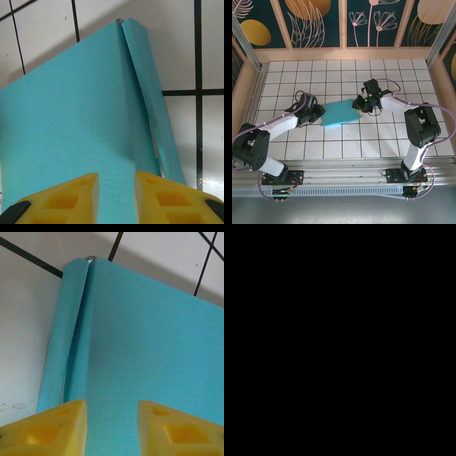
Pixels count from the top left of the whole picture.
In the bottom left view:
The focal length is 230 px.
Operator: Give the lateral move that would center the gripper on the teal box at (155,344). Reply in plain English.
Robot: 2.9 centimeters to the right, more or less.
Operator: Compute the distance along the gripper's forward axis from the finger tips to the teal box at (155,344). Reply in plain English.
Robot: About 5.9 centimeters, forward only.
